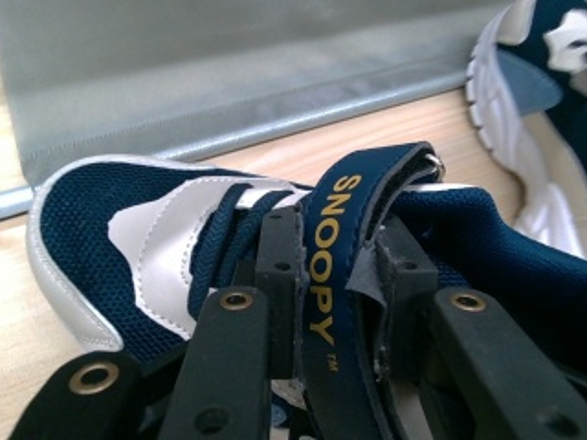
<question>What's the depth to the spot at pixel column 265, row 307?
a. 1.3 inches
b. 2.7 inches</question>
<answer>b</answer>
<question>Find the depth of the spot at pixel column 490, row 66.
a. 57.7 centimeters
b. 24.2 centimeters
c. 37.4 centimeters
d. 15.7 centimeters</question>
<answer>b</answer>
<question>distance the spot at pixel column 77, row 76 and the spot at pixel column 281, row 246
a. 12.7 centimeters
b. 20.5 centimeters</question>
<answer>b</answer>
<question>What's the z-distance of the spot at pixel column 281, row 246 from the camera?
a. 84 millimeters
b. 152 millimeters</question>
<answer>a</answer>
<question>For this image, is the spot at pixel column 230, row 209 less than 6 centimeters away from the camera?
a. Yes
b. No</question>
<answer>b</answer>
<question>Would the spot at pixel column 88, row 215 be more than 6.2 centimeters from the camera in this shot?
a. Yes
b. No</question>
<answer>a</answer>
